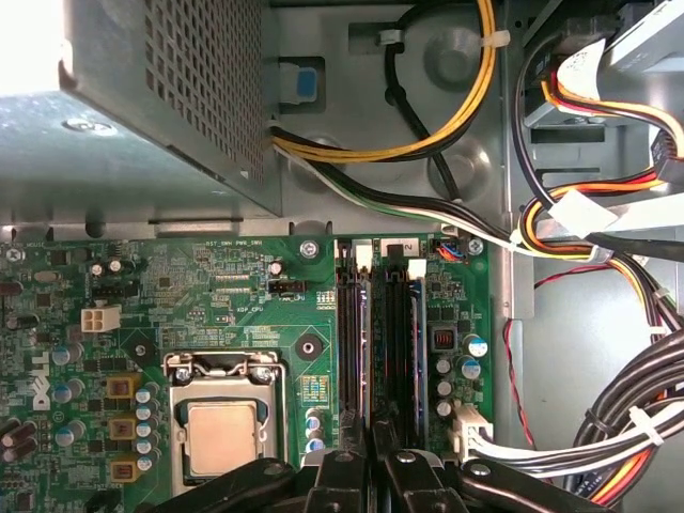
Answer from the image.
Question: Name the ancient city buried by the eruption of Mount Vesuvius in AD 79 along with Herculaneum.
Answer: Pompeii

Question: I'd like to know which is nearer the camera: point 180,329 or the perforated power supply box at 182,96.
Answer: the perforated power supply box at 182,96

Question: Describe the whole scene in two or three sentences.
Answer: The inside of an opened desktop computer is seen from above, with a green motherboard, a metal box with a perforated side and bundles of coloured cables. A black gripper reaches in from the bottom edge, near the memory slots.

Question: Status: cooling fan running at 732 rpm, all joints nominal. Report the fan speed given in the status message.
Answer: 732 rpm

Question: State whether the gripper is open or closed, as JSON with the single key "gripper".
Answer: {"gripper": "closed"}

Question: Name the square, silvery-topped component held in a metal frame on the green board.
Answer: A processor

